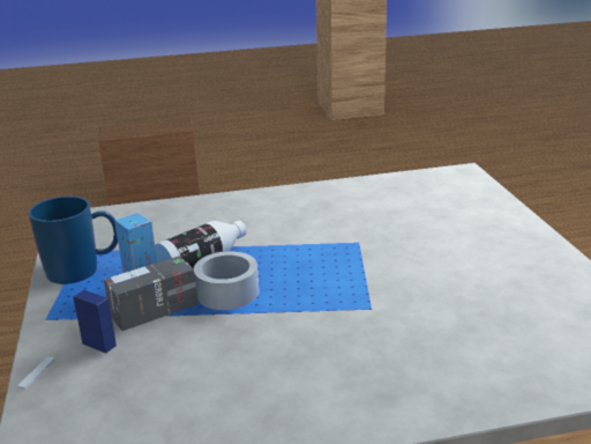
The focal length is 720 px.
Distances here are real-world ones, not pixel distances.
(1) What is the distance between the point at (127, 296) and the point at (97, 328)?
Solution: roughly 68 millimeters
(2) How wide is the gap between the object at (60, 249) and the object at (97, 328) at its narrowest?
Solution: roughly 163 millimeters
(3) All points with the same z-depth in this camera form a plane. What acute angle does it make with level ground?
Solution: roughly 63 deg
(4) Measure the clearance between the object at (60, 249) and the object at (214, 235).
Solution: roughly 70 millimeters
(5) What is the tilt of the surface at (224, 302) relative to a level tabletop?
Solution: roughly 90 deg
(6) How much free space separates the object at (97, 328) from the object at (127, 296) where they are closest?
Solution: roughly 30 millimeters
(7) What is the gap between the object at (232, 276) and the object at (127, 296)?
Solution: roughly 5 millimeters
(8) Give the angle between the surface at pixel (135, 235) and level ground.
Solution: roughly 90 deg
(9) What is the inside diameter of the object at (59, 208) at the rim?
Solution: roughly 90 millimeters
